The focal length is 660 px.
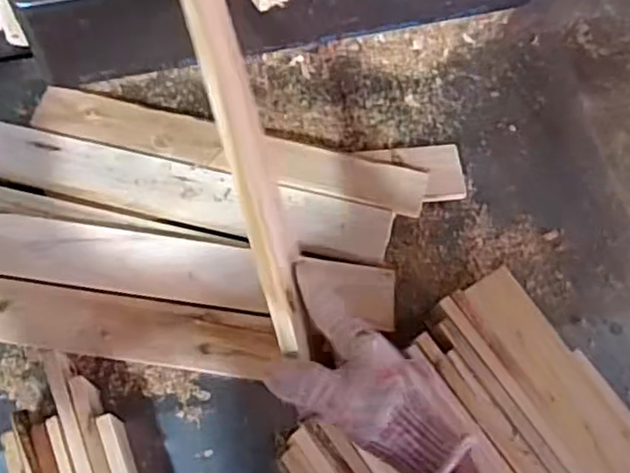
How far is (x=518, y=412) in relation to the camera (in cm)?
65.3

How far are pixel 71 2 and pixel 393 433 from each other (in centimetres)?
45.9

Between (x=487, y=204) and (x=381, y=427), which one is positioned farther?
(x=487, y=204)

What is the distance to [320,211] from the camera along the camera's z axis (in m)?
0.762

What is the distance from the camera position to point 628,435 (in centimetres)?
68.9

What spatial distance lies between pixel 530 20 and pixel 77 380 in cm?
73.9

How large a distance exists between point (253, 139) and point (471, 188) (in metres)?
0.383

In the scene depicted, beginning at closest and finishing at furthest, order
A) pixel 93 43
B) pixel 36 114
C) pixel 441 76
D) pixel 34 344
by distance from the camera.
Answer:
pixel 93 43 → pixel 34 344 → pixel 36 114 → pixel 441 76

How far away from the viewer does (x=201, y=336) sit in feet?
2.321

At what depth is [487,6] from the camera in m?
0.735

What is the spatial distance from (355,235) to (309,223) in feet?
0.177

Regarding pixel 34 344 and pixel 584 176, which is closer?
pixel 34 344

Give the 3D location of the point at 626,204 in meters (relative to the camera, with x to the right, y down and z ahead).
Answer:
(0.383, -0.038, 0.833)

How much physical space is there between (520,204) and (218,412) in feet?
1.436

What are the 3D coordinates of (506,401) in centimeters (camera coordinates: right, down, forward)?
(18.9, 16.4, 65.6)

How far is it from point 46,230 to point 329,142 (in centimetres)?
35.3

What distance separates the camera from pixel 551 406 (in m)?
0.676

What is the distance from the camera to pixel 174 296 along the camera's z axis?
70.9 cm

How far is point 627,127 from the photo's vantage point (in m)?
0.874

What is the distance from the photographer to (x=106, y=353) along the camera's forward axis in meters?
0.706

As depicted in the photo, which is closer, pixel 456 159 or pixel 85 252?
pixel 85 252

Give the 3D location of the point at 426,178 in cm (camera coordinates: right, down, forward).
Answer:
(12.8, -6.6, 77.5)

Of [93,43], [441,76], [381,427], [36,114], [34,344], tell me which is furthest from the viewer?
[441,76]
